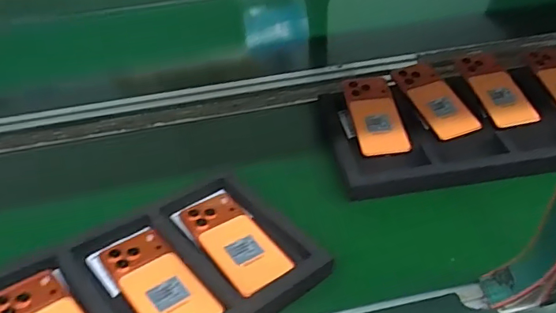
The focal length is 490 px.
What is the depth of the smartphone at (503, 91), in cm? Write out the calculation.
Opposite edges: (472, 54), (519, 125)
True size across the line of sight ≈ 14.2 cm
Size in the image = √((519 - 472)² + (125 - 54)²) = 85 px
Distance = focal length · true size / size in the image = 490 · 14.2 / 85 = 81.9 cm
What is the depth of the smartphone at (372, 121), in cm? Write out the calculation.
Opposite edges: (363, 77), (386, 155)
True size across the line of sight ≈ 12.8 cm
Size in the image = √((386 - 363)² + (155 - 77)²) = 81 px
Distance = focal length · true size / size in the image = 490 · 12.8 / 81 = 77.4 cm
